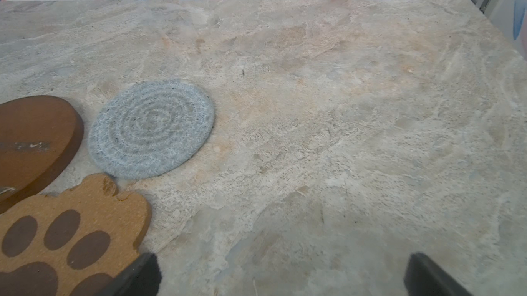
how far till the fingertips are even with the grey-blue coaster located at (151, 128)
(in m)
around 0.135 metres
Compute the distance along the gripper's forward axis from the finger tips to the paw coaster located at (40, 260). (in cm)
around 4.5 centimetres
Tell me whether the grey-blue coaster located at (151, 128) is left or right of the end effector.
left
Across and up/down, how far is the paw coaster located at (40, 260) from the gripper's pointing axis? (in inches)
left: 5.8 inches / down: 2.2 inches
